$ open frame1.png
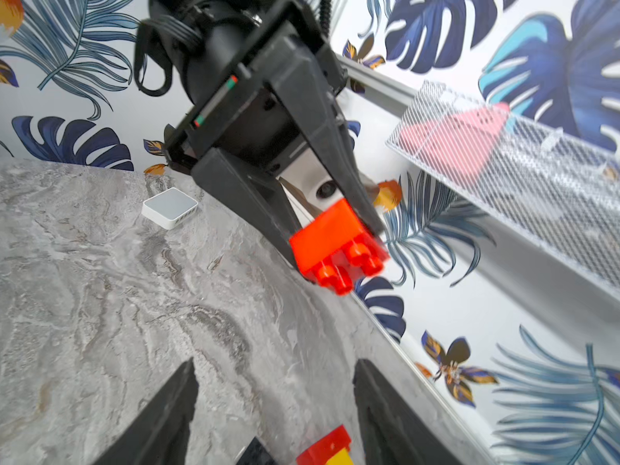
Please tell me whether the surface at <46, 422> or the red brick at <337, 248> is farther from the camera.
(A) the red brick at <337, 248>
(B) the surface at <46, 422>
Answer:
B
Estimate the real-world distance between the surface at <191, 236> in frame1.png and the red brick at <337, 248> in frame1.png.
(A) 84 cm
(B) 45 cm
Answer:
B
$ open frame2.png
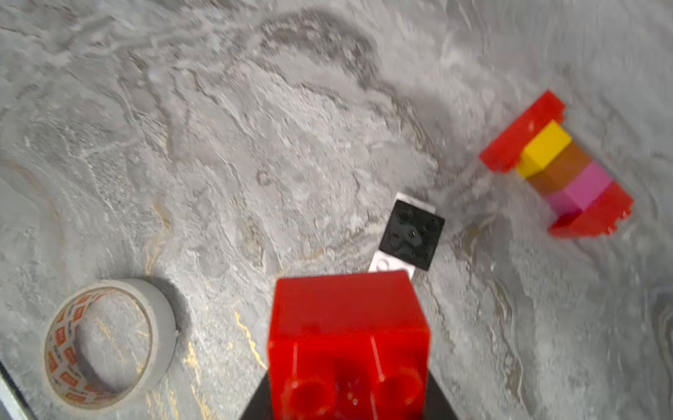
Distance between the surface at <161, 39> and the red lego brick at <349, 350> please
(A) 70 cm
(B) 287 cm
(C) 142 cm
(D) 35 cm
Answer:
D
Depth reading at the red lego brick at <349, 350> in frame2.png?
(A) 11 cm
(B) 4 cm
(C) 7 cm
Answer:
C
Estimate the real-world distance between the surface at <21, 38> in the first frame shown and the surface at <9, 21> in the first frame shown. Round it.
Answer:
2 cm
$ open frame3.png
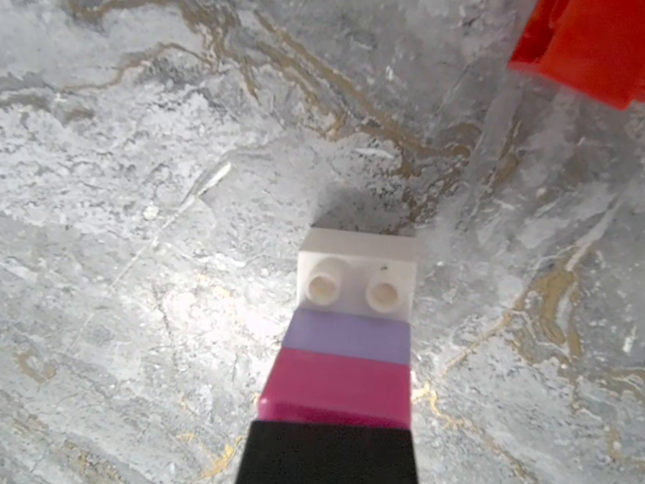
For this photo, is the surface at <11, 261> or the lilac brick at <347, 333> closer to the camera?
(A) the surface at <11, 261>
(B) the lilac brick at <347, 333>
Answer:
B
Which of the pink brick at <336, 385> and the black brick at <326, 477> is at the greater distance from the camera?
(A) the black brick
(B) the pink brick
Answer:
B
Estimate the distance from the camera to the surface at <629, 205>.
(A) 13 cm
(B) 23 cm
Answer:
A
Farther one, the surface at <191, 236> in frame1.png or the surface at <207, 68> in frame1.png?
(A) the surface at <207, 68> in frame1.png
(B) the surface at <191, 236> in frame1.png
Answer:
B
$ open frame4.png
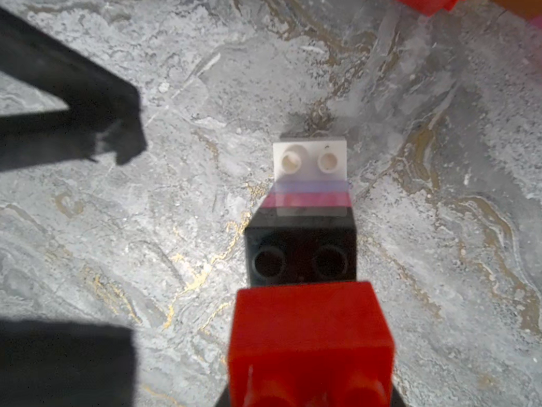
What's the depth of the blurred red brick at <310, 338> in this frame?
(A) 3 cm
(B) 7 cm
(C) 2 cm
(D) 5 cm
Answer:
B
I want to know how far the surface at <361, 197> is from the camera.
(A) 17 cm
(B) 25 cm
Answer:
A
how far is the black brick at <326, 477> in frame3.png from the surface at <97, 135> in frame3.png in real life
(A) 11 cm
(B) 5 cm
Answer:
A
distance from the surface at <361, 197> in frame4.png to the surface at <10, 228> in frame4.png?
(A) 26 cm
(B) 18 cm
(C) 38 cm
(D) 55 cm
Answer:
B
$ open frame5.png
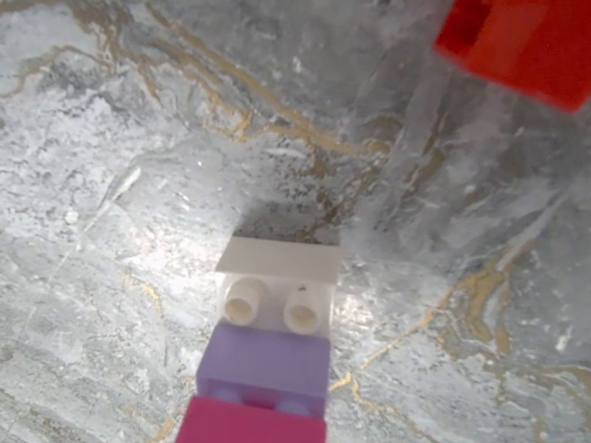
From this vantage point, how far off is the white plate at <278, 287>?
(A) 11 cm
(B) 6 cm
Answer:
A
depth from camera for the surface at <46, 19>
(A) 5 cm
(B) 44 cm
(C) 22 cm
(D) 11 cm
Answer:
D
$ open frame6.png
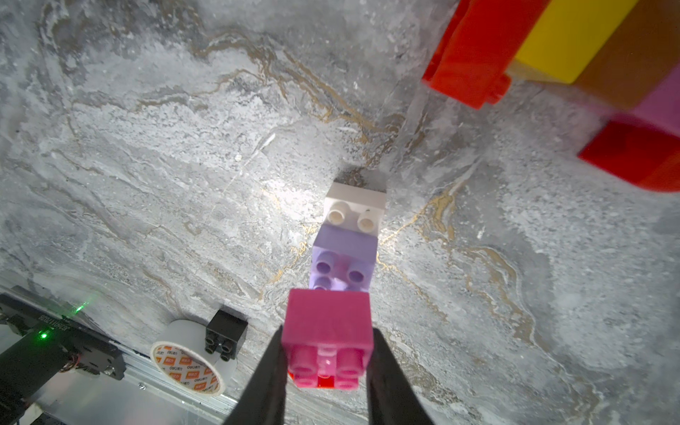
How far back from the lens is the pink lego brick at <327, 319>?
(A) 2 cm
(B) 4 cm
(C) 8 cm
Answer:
C
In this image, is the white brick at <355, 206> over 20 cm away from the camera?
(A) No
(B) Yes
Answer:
A
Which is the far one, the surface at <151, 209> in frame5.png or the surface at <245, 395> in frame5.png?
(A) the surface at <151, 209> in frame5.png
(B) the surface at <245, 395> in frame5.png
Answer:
A
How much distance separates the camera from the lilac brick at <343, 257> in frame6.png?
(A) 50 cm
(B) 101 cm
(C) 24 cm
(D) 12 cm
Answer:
D
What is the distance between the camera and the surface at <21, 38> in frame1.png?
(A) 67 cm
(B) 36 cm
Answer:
B
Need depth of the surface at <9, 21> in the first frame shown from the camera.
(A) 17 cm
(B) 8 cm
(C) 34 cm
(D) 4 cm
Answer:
C
